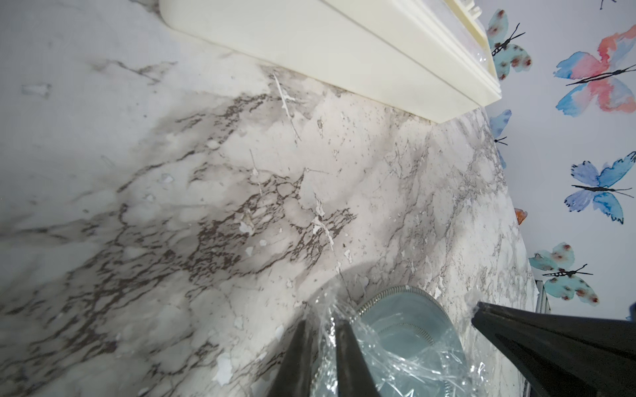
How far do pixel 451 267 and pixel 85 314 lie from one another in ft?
1.058

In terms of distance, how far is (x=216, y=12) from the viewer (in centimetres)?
11.1

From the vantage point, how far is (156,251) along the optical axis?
3.93 inches

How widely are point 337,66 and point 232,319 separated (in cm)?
17.3

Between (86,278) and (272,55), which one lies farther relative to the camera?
(272,55)

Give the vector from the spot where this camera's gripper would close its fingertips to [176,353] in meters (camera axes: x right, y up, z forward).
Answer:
(-0.064, -0.012, 0.003)

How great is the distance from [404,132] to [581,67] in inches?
21.06

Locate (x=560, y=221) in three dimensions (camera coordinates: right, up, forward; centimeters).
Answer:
(59.8, -4.4, 55.4)

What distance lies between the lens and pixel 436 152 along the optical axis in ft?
1.026

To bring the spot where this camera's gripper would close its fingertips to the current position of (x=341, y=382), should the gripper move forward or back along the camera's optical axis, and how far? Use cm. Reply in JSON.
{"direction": "back", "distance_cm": 2.4}

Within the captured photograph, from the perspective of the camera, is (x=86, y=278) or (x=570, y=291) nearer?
(x=86, y=278)

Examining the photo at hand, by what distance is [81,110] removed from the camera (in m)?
0.092

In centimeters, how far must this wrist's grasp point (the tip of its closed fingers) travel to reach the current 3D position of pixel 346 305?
7.3

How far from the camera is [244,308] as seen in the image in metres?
0.119

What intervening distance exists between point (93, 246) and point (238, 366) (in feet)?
0.270

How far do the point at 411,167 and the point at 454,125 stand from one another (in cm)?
19.2

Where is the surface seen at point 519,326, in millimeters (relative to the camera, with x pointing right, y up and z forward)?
(133, -77, 148)

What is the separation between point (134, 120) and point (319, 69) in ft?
0.404

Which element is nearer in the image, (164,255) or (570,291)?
(164,255)

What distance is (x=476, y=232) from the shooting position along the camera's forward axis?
0.357m

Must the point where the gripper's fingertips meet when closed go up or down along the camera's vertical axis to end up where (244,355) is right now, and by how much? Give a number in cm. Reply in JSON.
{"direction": "down", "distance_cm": 2.4}

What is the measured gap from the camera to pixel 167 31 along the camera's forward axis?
11.7cm

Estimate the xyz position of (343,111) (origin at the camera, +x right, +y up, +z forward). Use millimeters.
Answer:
(20, 76, 199)

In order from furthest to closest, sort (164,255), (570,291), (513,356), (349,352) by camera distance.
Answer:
1. (570,291)
2. (513,356)
3. (164,255)
4. (349,352)

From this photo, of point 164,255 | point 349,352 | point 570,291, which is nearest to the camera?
point 349,352

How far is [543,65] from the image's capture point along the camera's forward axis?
50.8 cm

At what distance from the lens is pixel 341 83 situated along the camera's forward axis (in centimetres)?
19.2
